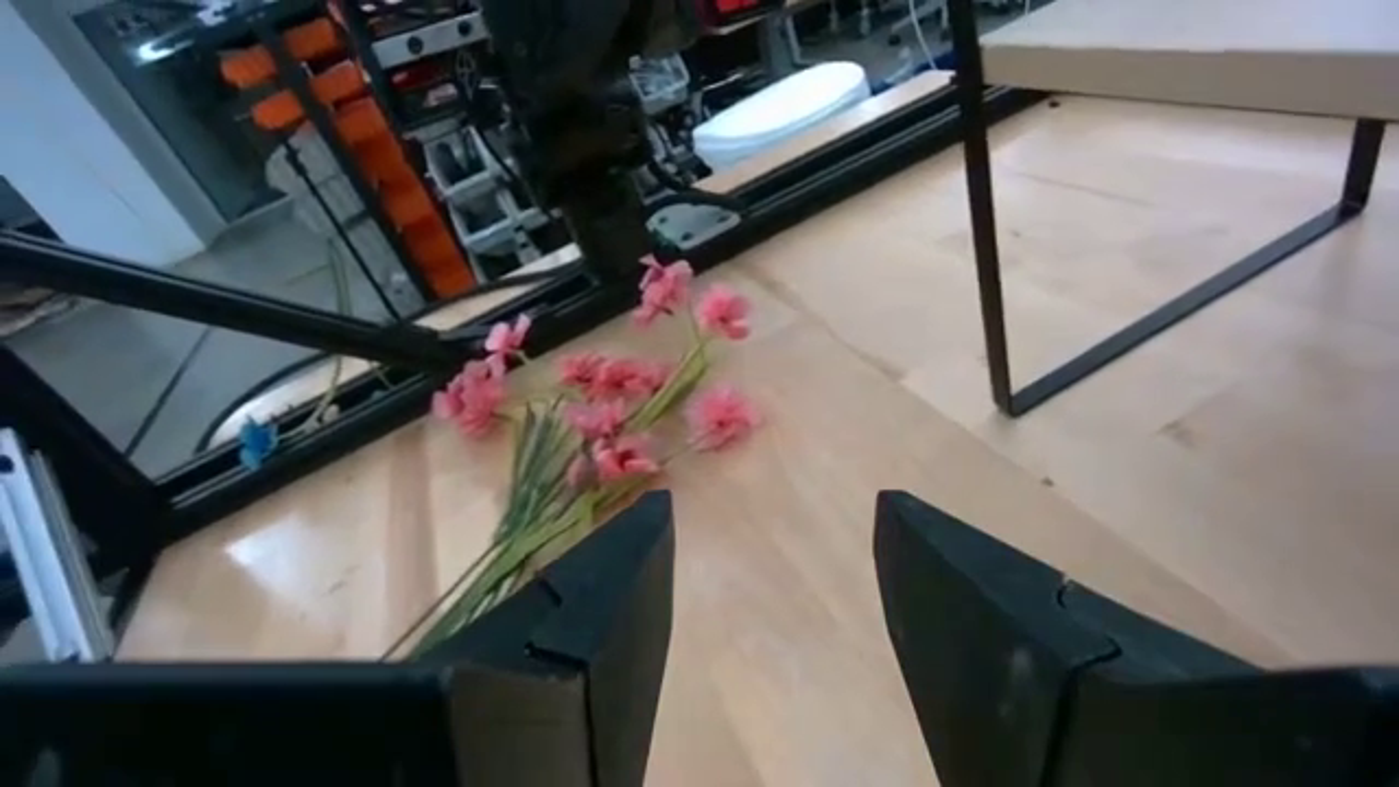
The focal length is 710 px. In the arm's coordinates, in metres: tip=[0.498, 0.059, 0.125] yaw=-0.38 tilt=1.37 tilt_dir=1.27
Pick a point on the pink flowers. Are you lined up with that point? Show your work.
Pink flowers: pixel (604, 414)
Spot straight below the gripper: below the picture
Gap right in the picture ≈ -0.099 m
Gap up in the picture ≈ 0.202 m
Picture right, in the arm's axes = (cos(yaw), sin(yaw)) = (cos(-0.38), sin(-0.38)) = (0.929, -0.371)
Picture up, in the arm's axes = (-sin(yaw), cos(yaw)) = (0.371, 0.929)
Move = gap right · picture right + gap up · picture up = -0.099 · (0.929, -0.371) + 0.202 · (0.371, 0.929) = (-0.017, 0.224) m
Target = tip + move = (0.498, 0.059) + (-0.017, 0.224) = (0.481, 0.283) m
Distance to move = √((-0.017)² + 0.224²) = 0.225 m
Lined up (within 0.02 m)? 0.225 ≥ 0.02, so no
